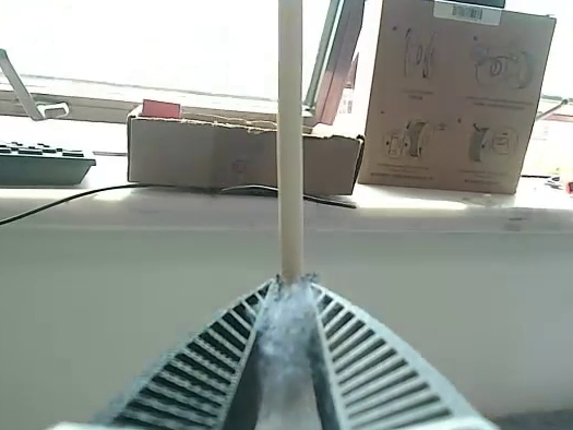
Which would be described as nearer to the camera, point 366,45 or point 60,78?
point 366,45

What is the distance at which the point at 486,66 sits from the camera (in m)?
0.496

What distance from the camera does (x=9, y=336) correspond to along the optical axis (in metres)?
0.390

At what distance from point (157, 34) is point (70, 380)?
22.22 inches

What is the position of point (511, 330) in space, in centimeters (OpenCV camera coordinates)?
(25.6, 13.1, 55.6)

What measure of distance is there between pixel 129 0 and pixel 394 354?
793mm

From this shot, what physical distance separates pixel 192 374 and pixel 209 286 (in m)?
0.335

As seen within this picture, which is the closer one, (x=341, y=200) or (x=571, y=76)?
(x=341, y=200)

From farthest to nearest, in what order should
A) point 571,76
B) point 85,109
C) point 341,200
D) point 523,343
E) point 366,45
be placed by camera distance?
1. point 571,76
2. point 85,109
3. point 523,343
4. point 366,45
5. point 341,200

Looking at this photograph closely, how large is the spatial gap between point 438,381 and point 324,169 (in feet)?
1.068

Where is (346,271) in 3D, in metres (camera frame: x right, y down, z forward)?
(0.057, 0.054, 0.468)

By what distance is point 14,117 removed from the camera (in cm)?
74.9

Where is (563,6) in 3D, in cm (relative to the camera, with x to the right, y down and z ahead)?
(55.5, -41.8, 97.6)

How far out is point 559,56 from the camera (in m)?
1.023

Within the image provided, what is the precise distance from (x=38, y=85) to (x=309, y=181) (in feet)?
1.780

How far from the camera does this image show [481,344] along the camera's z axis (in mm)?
548

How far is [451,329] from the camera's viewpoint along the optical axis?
528 mm

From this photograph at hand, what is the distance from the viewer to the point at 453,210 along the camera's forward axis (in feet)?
1.523

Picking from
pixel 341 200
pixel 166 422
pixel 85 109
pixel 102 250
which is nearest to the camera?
pixel 166 422

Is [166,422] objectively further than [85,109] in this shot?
No

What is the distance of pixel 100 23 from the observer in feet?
2.497

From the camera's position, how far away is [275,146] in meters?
0.395

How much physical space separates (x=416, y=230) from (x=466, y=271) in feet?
0.313
